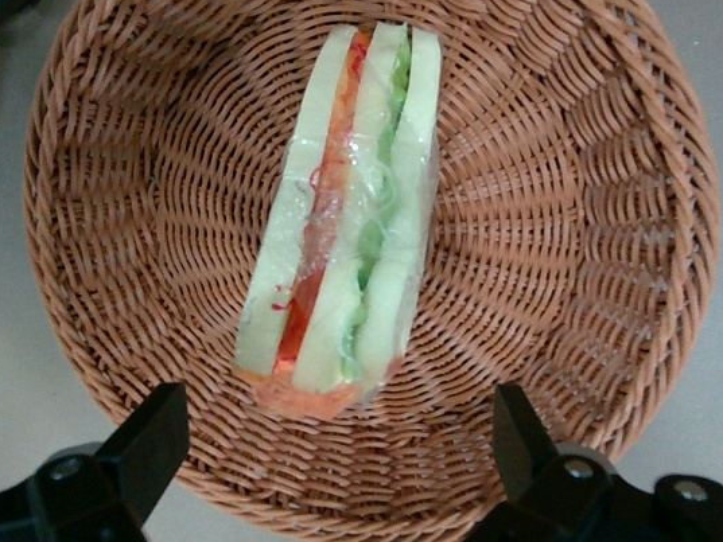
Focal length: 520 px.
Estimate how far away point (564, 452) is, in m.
0.119
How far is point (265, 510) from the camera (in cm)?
25.0
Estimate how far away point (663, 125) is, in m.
0.184
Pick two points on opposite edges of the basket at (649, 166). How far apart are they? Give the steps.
Physical span ≈ 29.1 cm
Edges: (26, 219), (719, 219)
Span in the image = 719 - 26 = 693 px
